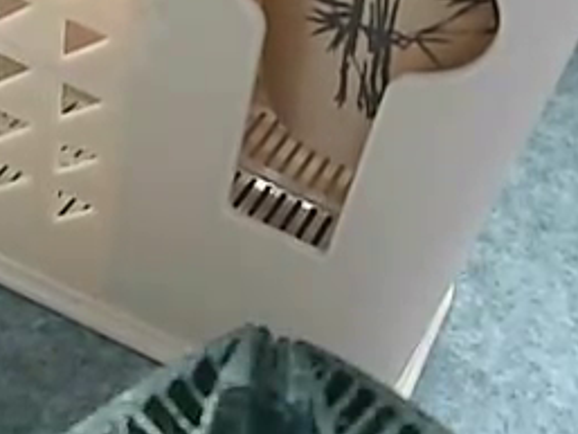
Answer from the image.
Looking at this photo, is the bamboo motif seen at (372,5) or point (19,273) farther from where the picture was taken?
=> point (19,273)
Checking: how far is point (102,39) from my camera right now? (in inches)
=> about 7.3 inches
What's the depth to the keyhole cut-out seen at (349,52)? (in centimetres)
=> about 16.9 centimetres
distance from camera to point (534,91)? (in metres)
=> about 0.161 metres
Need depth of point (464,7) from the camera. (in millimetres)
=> about 154 millimetres
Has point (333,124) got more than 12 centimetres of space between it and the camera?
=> yes
